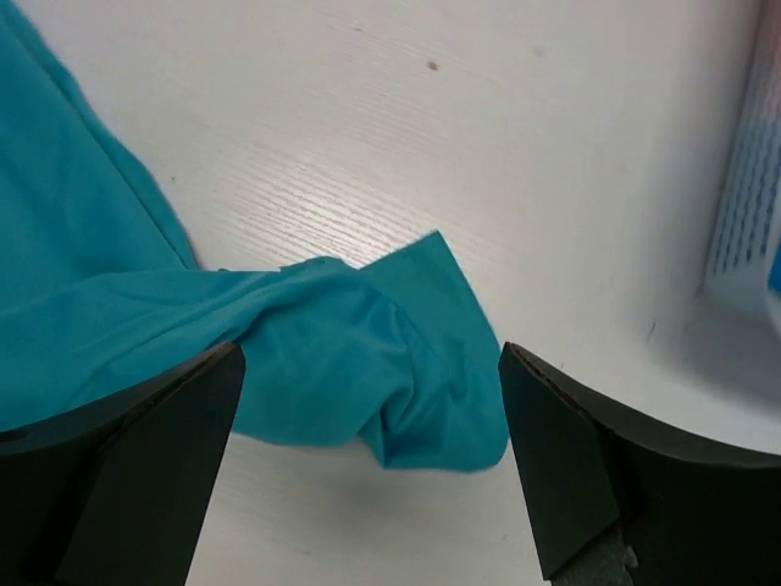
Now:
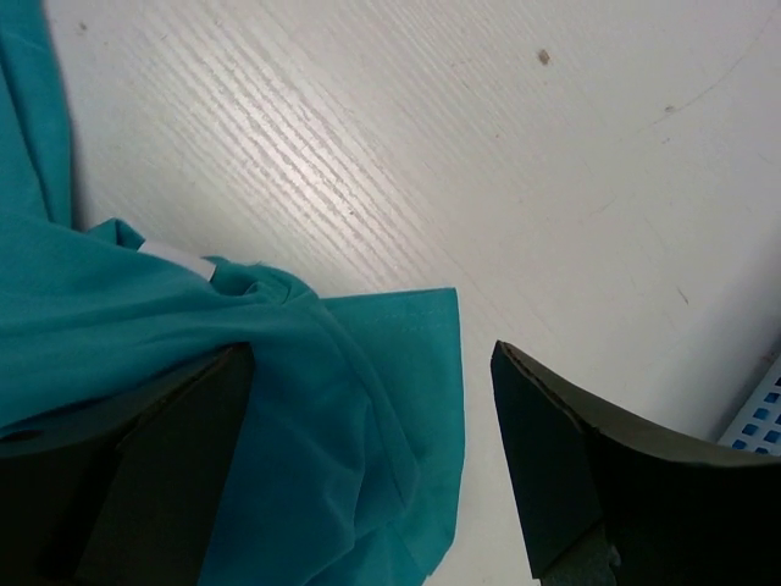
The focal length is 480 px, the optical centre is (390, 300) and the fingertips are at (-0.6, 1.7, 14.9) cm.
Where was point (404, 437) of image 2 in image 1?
[436, 330]
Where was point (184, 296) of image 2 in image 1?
[261, 279]
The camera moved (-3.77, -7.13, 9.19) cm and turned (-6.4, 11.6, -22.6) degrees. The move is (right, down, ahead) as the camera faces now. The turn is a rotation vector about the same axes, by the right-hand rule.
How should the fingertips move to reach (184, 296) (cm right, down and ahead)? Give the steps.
Match in image 1: (261, 279)
Lens distortion: small
Corrected for the turn = (261, 279) rotated by (6.4, -11.6, 22.6) degrees = (180, 149)
Disparity in y = 149 − 296 = -147 px
Pixels from centre = 149 − 300 = -151 px
Depth = (focal length × move down − pixels from centre × move ahead) ÷ disparity = (480 × (-7.13) − (-151) × 9.19) ÷ (-147) = (-3422.4 − (-1387.69)) ÷ (-147) = -2034.71 ÷ (-147) = 13.8 cm
Right of the camera = (x − centre x) × depth ÷ focal length = (184 − 390) × 13.8 ÷ 480 = -5.9 cm
Down from the camera = (y − centre y) × depth ÷ focal length = (296 − 300) × 13.8 ÷ 480 = -0.1 cm
From the fingertips = (right, down, depth) − fingertips = (-5.9, -0.1, 13.8) − (-0.6, 1.7, 14.9) = (-5.3, -1.8, -1.1) cm
Between the fingers? no
